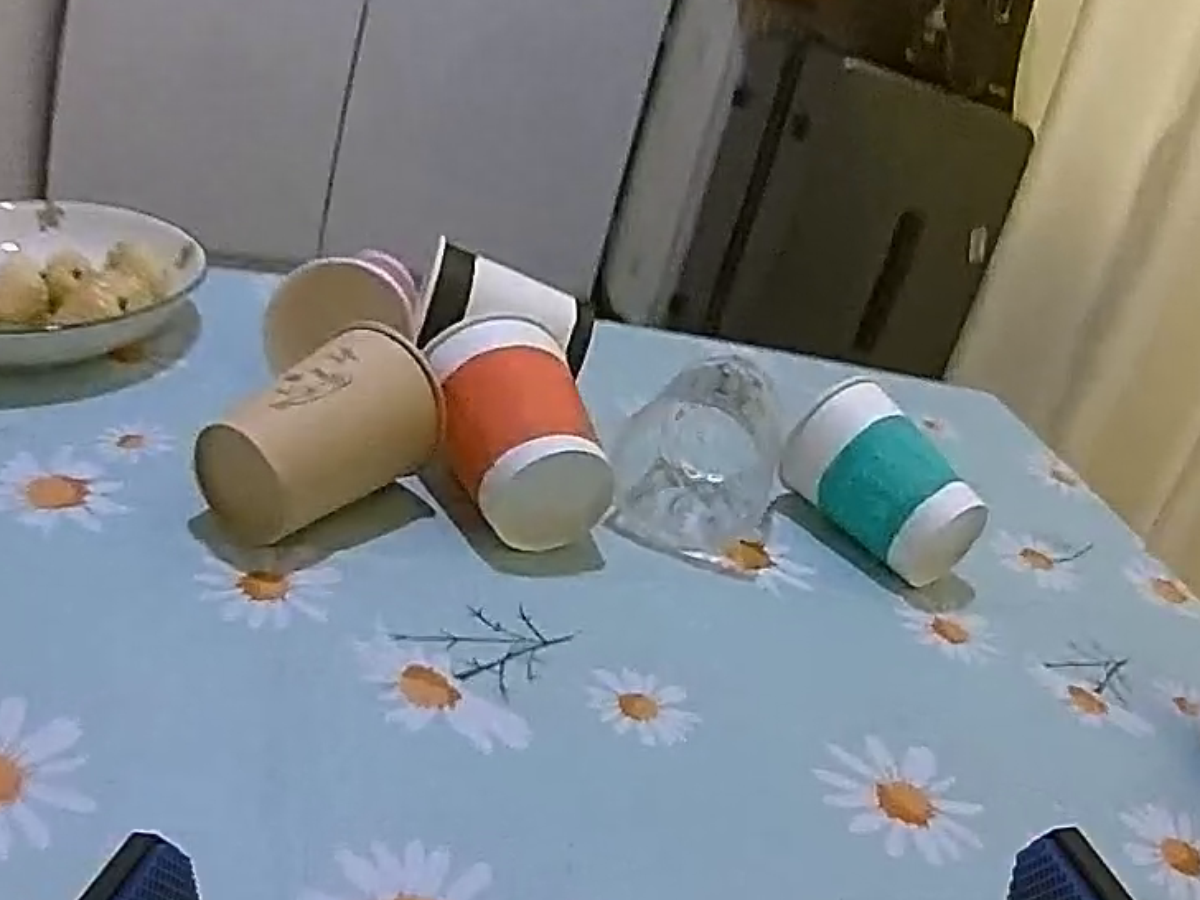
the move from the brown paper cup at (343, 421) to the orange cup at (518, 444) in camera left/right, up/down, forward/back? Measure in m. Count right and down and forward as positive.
0.065, 0.007, 0.025
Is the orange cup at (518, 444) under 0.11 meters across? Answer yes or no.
yes
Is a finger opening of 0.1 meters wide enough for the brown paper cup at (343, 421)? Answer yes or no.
yes
